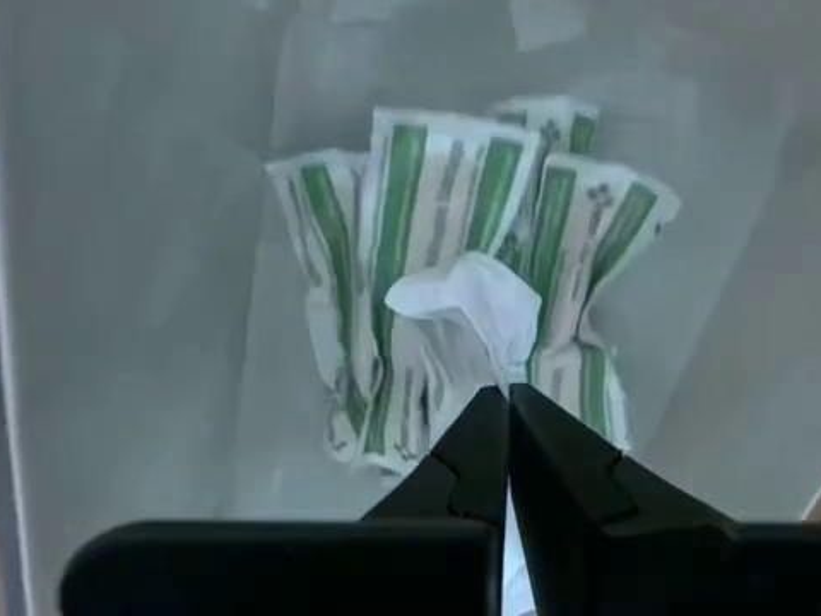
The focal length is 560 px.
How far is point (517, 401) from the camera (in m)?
0.095
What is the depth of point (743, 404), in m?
0.162
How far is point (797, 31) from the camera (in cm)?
12.4
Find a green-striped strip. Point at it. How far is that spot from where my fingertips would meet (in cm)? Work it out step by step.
Where the fingertips would meet: at (501, 407), depth ≈ 10.9 cm
Green-striped strip: at (505, 151), depth ≈ 11.8 cm
Forward = object depth - fingertip depth = 11.8 - 10.9 = 0.9 cm
Right of the fingertips ≈ 0.2 cm
Down from the fingertips ≈ -5.3 cm
Straight-line distance = √(forward² + right² + down²) = √(0.9² + 0.2² + (-5.3)²) = 5.4 cm
